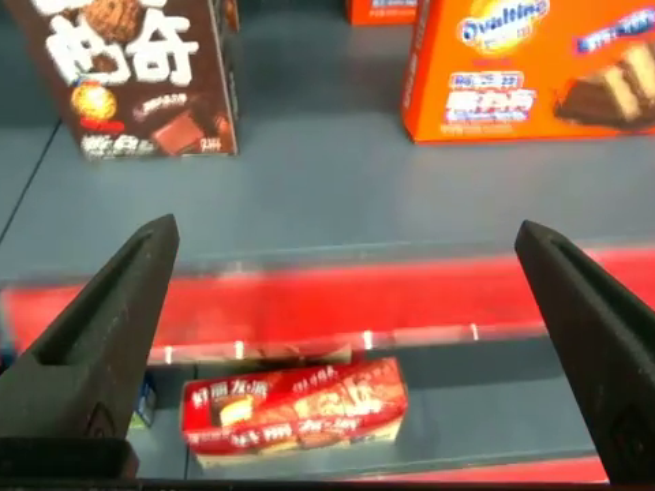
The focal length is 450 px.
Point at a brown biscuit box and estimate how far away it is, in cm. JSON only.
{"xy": [131, 55], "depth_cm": 22.9}
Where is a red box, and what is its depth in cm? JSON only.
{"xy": [258, 415], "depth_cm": 46.1}
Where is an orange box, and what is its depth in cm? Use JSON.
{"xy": [534, 68], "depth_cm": 23.6}
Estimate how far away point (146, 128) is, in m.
0.26
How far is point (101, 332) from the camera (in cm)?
8.3
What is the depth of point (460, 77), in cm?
23.7
